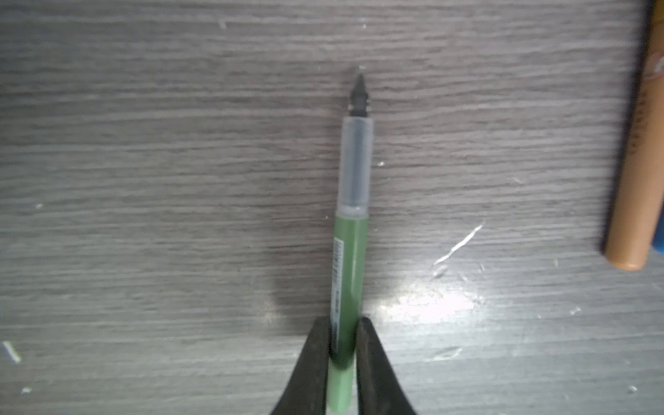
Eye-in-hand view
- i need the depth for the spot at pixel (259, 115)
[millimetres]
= 79
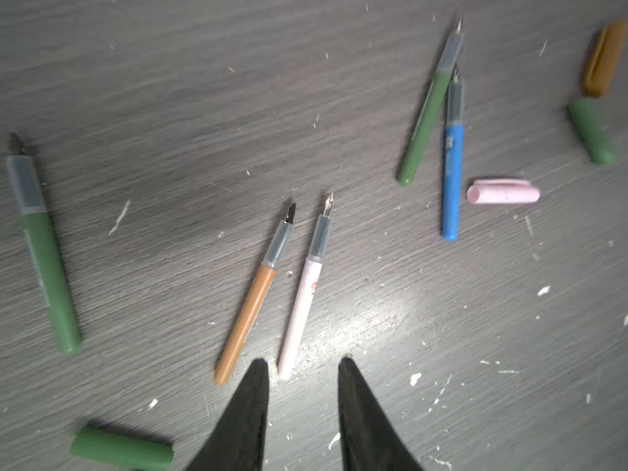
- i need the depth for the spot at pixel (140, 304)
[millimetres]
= 163
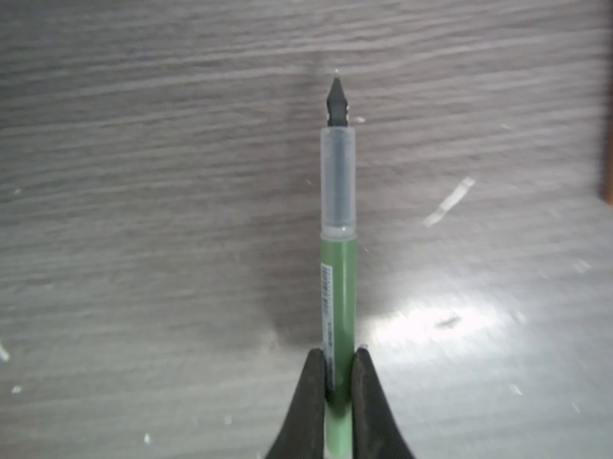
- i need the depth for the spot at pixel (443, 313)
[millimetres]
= 98
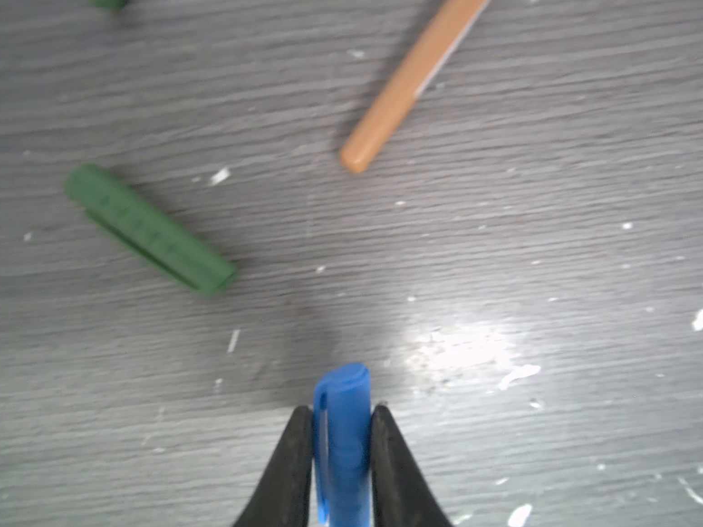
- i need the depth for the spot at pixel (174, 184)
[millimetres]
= 102
